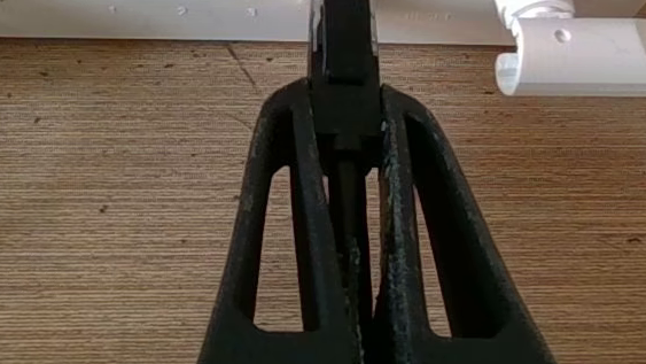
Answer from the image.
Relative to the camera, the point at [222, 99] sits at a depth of 148 millimeters.
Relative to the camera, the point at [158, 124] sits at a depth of 144 millimeters.
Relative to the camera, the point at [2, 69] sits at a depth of 147 millimeters.
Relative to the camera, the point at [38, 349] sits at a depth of 122 millimeters.
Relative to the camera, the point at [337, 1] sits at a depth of 127 millimeters.
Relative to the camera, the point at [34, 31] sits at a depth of 147 millimeters.
